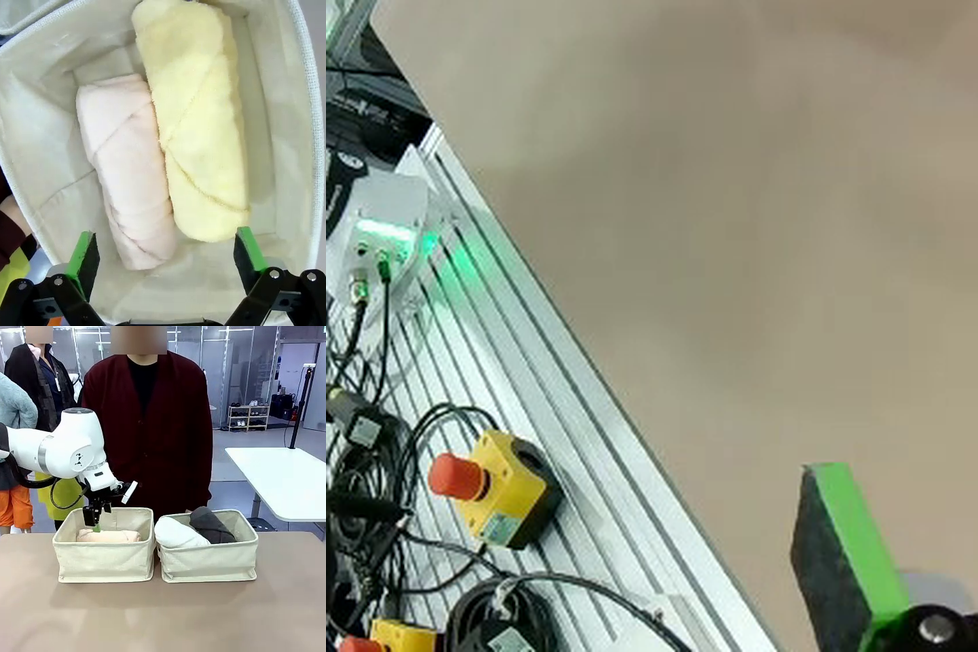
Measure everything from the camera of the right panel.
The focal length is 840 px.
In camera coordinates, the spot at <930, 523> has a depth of 0.31 m.
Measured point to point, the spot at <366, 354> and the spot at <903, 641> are 1.06 m apart.
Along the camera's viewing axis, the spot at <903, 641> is 0.10 m out.
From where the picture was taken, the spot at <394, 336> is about 1.04 m away.
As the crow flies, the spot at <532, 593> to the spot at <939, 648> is 0.65 m.
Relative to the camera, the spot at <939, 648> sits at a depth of 0.10 m.
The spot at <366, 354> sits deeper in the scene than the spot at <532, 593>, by 0.37 m.
